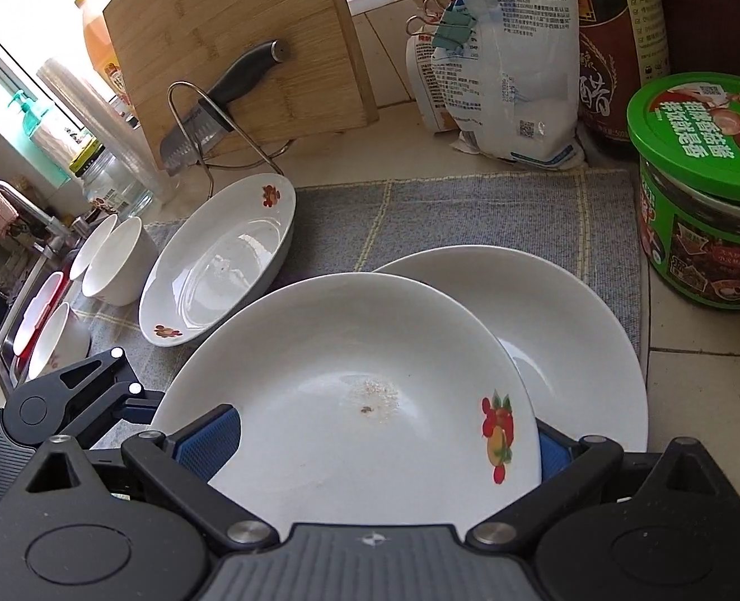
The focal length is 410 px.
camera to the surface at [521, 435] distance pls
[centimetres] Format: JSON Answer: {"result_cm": 11.1}
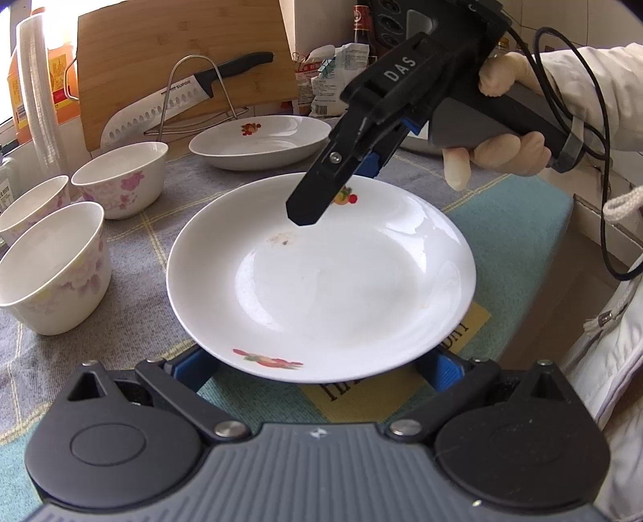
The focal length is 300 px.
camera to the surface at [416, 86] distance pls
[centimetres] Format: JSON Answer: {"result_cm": 10.9}
